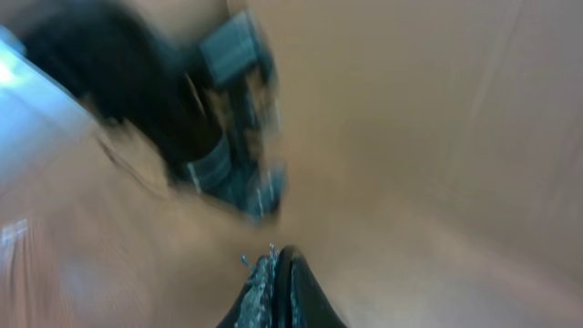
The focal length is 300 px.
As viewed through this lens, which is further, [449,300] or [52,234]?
[52,234]

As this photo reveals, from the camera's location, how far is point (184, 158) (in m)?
0.242

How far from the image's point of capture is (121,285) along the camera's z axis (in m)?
0.648

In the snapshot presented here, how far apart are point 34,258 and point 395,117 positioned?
3.064 ft

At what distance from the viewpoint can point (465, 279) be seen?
56.3 centimetres

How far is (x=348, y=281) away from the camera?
1.931ft

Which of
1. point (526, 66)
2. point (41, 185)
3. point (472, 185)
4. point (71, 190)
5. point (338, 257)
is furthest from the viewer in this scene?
point (71, 190)

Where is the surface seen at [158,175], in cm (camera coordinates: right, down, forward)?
(-41.4, 4.1, 93.7)

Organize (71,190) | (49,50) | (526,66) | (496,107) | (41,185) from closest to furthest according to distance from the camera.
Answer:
(49,50) < (526,66) < (496,107) < (41,185) < (71,190)

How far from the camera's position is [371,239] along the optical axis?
0.659 metres

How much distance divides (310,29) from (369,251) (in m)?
0.500

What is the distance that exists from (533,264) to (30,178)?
112.7 cm

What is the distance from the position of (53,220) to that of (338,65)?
85.9 cm

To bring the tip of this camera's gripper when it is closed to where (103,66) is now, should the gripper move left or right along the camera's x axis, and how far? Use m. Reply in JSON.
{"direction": "left", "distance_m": 0.115}

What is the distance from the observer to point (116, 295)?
2.070ft

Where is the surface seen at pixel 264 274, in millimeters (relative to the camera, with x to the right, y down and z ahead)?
(-6, 29, 77)

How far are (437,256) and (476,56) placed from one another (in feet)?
1.288

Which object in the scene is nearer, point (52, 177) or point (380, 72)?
point (380, 72)

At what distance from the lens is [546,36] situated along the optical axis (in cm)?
35.7

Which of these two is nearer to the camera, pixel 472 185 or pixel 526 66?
pixel 526 66

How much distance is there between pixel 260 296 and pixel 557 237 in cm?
59.8

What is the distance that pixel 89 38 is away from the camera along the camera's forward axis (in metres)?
0.176

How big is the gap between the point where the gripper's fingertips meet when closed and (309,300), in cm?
3.1

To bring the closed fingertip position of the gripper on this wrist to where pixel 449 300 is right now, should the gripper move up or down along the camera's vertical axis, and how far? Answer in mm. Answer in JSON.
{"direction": "down", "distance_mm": 217}

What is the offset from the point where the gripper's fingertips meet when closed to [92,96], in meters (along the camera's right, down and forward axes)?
(-0.124, -0.077, 0.090)

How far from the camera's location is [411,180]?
63.6 centimetres

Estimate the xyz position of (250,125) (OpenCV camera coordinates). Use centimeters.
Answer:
(-3.5, -3.4, 27.0)
